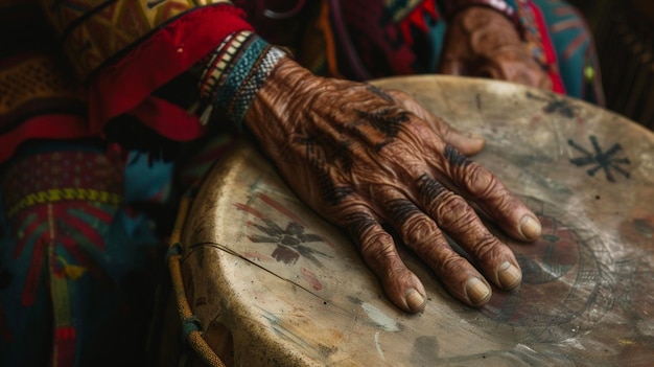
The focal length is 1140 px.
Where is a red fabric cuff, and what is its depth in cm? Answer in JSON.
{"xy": [160, 71], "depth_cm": 69.3}
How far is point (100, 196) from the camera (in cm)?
74.6
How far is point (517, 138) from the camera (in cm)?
75.2
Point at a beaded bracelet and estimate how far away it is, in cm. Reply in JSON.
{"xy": [233, 76], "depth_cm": 69.7}
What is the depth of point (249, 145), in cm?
69.8
